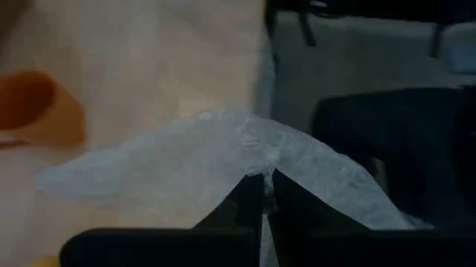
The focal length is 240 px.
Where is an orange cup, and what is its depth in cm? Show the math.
Location: (45, 125)
Endpoints: (42, 72), (42, 144)
Size in the image = 144 - 72 = 72 px
Physical size ≈ 9.8 cm
Depth = focal length · physical size / size in the image = 240 · 9.8 / 72 = 32.7 cm
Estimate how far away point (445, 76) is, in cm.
138.2
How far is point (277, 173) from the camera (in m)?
0.10
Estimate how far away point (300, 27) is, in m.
1.45
